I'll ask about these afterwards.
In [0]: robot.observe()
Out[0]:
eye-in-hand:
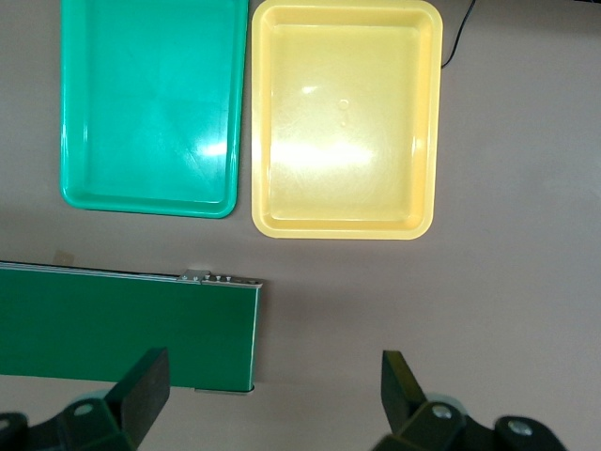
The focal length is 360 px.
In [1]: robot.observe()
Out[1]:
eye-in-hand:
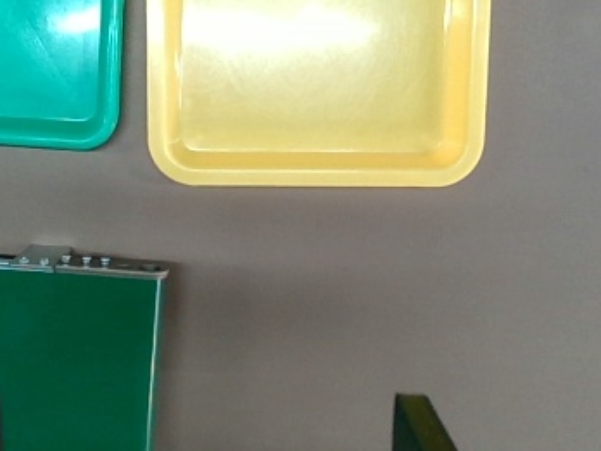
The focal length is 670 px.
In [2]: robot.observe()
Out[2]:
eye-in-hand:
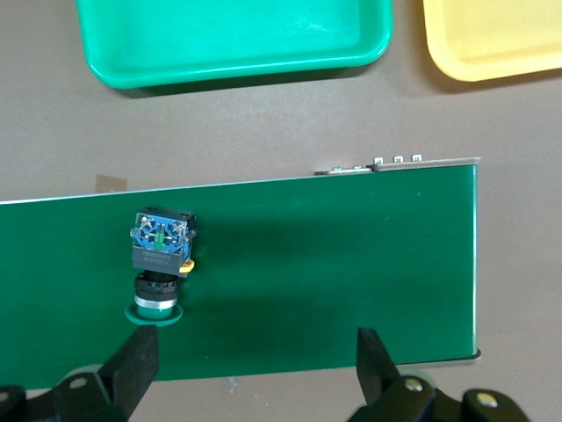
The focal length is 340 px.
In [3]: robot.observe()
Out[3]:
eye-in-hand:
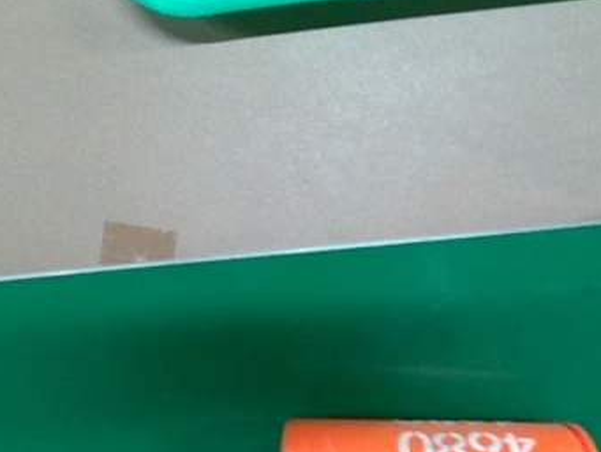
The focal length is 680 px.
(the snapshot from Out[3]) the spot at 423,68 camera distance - 267 mm.
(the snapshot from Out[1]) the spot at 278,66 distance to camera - 535 mm.
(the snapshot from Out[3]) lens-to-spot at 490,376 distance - 196 mm.
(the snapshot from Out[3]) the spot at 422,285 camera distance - 196 mm.
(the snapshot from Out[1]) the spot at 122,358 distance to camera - 500 mm.
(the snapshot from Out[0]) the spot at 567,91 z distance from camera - 545 mm.
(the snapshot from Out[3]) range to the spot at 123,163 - 272 mm.
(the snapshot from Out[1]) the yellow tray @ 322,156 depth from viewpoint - 548 mm.
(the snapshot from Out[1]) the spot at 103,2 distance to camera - 508 mm.
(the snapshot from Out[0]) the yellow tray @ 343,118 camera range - 540 mm.
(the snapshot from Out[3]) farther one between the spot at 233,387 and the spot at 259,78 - The spot at 259,78.
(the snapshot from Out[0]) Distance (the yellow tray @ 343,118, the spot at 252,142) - 140 mm.
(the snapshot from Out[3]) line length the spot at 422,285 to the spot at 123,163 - 135 mm.
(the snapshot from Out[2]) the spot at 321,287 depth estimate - 254 mm.
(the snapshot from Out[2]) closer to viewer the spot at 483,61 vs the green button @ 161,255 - The green button @ 161,255.
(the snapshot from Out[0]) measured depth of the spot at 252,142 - 519 mm.
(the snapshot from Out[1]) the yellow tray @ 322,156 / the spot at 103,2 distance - 215 mm.
